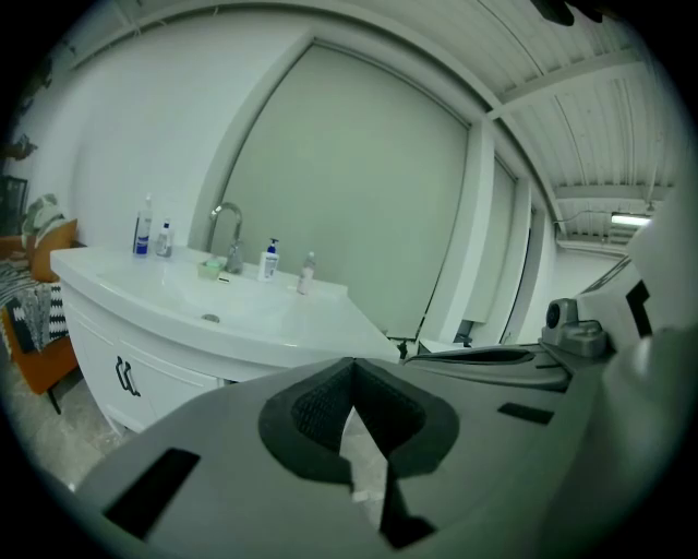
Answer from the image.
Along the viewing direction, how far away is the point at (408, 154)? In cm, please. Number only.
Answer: 92.9
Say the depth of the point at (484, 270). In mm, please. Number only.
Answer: 1343
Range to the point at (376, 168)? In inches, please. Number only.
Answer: 35.2
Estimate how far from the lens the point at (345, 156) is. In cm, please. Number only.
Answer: 82.7
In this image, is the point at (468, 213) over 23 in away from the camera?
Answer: yes
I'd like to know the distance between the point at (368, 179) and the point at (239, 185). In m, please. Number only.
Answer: 0.721
